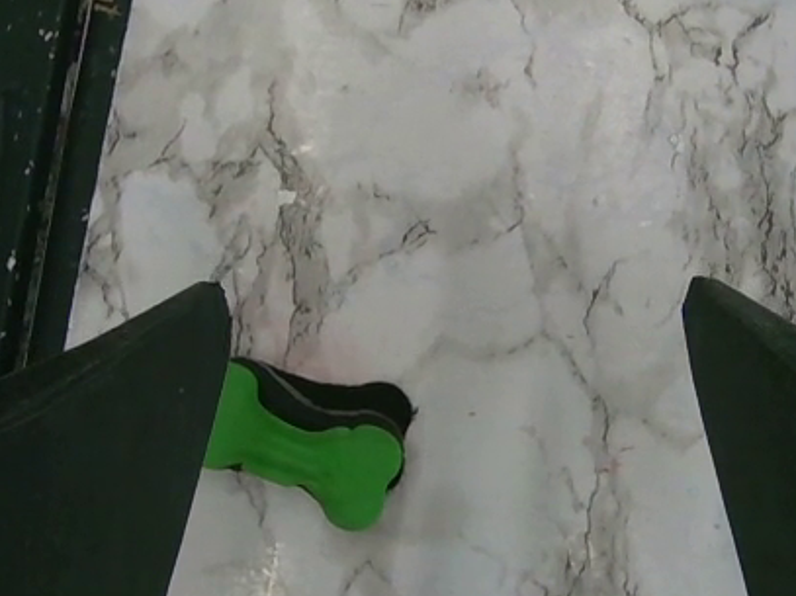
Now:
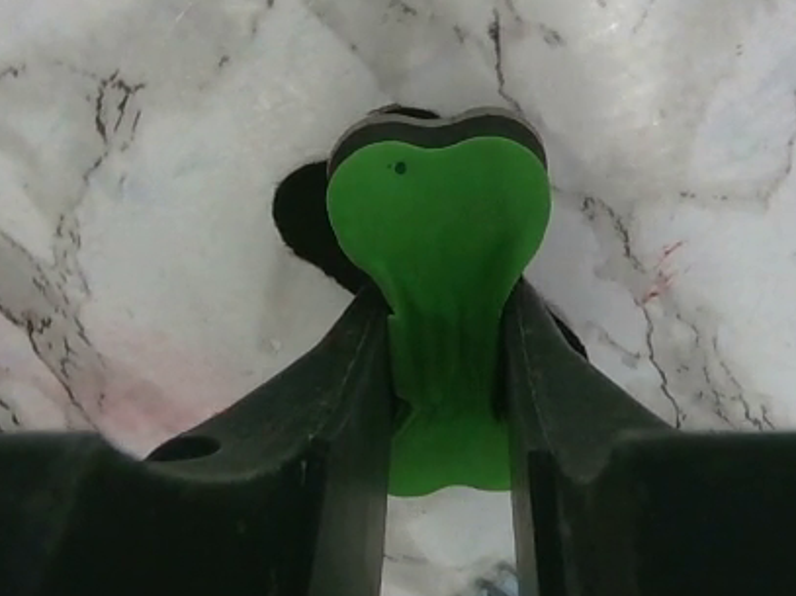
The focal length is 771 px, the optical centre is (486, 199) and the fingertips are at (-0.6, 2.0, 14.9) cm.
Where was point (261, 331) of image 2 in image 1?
[403, 374]
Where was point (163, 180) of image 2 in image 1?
[413, 275]
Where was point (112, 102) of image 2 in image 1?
[417, 231]
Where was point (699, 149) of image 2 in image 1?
[661, 400]
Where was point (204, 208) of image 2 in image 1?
[421, 299]
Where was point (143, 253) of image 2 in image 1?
[378, 303]
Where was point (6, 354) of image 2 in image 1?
[276, 314]
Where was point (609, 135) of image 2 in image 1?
[623, 369]
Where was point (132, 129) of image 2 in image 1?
[416, 247]
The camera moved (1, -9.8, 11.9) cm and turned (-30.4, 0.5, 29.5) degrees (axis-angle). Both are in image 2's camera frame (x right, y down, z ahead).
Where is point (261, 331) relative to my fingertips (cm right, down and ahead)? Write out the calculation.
Same point in image 1: (403, 374)
Lens distortion: small
With the camera's turn undone = (403, 374) rotated by (30.4, -0.5, -29.5) degrees = (387, -6)
Shift in y = -6 - 331 = -337 px
Pixels from centre = -6 - 199 = -205 px
Depth = (focal length * move down - pixels from centre * move ahead) / shift = (771 * (-9.8) - (-205) * 11.9) / (-337) = (-7555.8 - (-2439.5)) / (-337) = -5116.3 / (-337) = 15.2 cm
Right of the camera = (x - centre x) * depth / focal length = (261 - 486) * 15.2 / 771 = -4.4 cm
Down from the camera = (y - centre y) * depth / focal length = (331 - 199) * 15.2 / 771 = 2.6 cm
Offset = (right, down, depth) - fingertips = (-4.4, 2.6, 15.2) - (-0.6, 2.0, 14.9) = (-3.8, 0.6, 0.3) cm
Is that point where the fingertips would close? maybe
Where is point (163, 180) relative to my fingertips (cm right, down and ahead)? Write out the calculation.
Same point in image 1: (413, 275)
Lens distortion: small
With the camera's turn undone = (413, 275) rotated by (30.4, -0.5, -29.5) degrees = (340, -104)
Shift in y = -104 - 180 = -284 px
Pixels from centre = -104 - 199 = -303 px
Depth = (focal length * move down - pixels from centre * move ahead) / shift = (771 * (-9.8) - (-303) * 11.9) / (-284) = (-7555.8 - (-3605.7)) / (-284) = -3950.1 / (-284) = 13.9 cm
Right of the camera = (x - centre x) * depth / focal length = (163 - 486) * 13.9 / 771 = -5.8 cm
Down from the camera = (y - centre y) * depth / focal length = (180 - 199) * 13.9 / 771 = -0.3 cm
Offset = (right, down, depth) - fingertips = (-5.8, -0.3, 13.9) - (-0.6, 2.0, 14.9) = (-5.2, -2.3, -1.0) cm
Is that point where the fingertips would close? no
